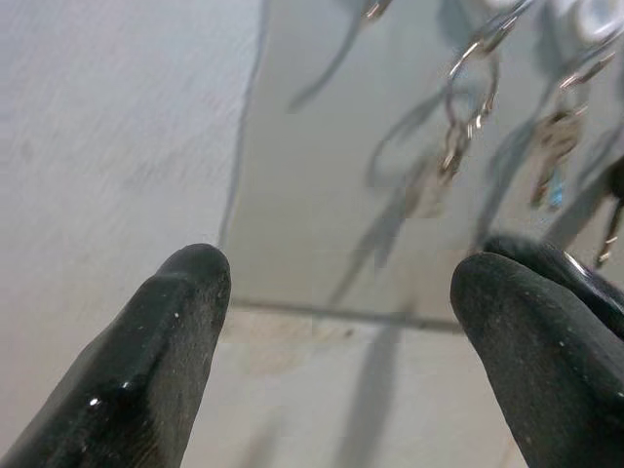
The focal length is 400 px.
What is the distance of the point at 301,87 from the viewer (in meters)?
0.20

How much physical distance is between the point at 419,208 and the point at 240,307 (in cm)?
12.1

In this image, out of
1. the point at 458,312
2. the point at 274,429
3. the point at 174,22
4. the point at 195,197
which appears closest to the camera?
the point at 458,312

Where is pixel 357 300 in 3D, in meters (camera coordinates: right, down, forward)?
(0.025, 0.042, 0.249)

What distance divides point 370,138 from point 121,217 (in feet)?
0.45

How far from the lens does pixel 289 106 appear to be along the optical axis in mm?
200

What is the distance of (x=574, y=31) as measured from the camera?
0.21 m

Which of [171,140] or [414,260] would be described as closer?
[171,140]

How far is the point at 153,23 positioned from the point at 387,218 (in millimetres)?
154

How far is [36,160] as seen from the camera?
184 millimetres

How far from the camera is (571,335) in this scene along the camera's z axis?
2.52 inches

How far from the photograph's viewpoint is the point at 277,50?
0.19 metres

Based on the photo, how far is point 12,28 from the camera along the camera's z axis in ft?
0.54

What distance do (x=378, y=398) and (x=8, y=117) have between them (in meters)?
0.27

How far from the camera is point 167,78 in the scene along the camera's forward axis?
0.18 m

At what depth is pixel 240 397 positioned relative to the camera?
0.840 feet

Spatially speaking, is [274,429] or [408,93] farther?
[274,429]

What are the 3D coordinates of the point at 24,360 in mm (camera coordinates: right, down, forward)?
(-163, 70, 216)

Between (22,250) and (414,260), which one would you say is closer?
(22,250)

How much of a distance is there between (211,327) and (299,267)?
0.14 meters

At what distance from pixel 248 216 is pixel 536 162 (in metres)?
0.17

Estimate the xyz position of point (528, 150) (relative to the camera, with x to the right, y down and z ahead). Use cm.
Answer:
(12.6, -5.0, 23.4)

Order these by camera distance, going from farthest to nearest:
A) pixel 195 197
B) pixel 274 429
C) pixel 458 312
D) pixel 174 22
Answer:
pixel 274 429 → pixel 195 197 → pixel 174 22 → pixel 458 312
